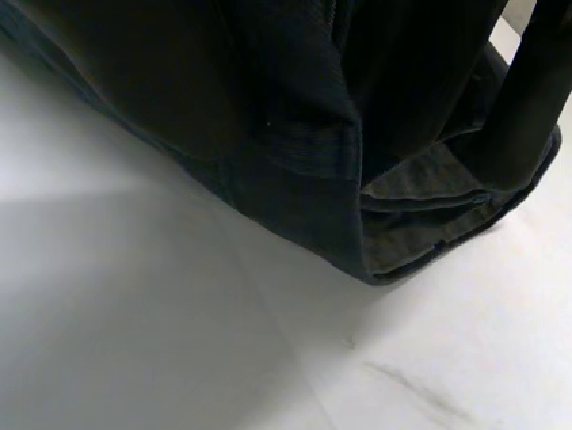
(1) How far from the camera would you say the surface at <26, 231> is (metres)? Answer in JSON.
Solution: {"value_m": 0.136}
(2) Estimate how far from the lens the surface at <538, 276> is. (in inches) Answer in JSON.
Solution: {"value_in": 10.1}
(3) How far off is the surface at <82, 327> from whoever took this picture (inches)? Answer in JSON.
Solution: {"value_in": 5.0}
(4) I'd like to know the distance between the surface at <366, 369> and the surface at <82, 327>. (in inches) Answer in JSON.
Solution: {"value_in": 3.2}
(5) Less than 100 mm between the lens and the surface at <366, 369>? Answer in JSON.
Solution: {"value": false}
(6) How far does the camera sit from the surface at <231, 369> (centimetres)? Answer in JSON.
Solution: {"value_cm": 14.0}
